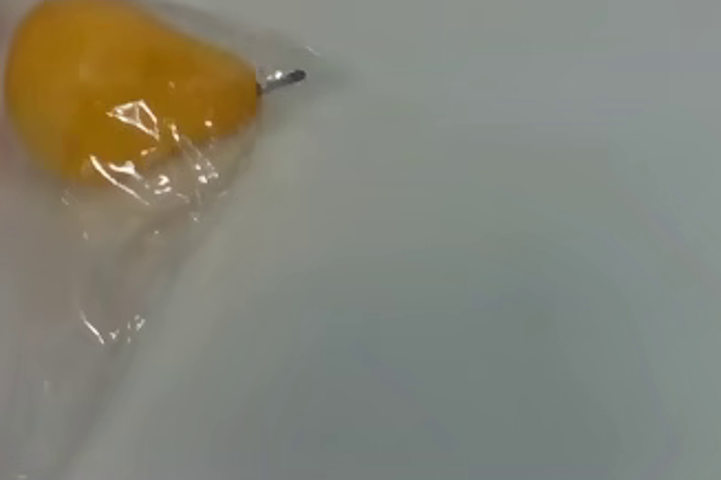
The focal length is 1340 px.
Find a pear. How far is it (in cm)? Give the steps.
Position in the image: (111, 82)
Opposite edges: (10, 116), (203, 42)
Apparent span = √((203 - 10)² + (116 - 42)²) = 207 px
Actual span ≈ 7.7 cm
Depth = focal length · actual span / apparent span = 1340 · 7.7 / 207 = 49.8 cm
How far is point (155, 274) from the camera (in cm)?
48.7
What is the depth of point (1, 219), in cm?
50.4
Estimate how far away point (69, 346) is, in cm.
46.8
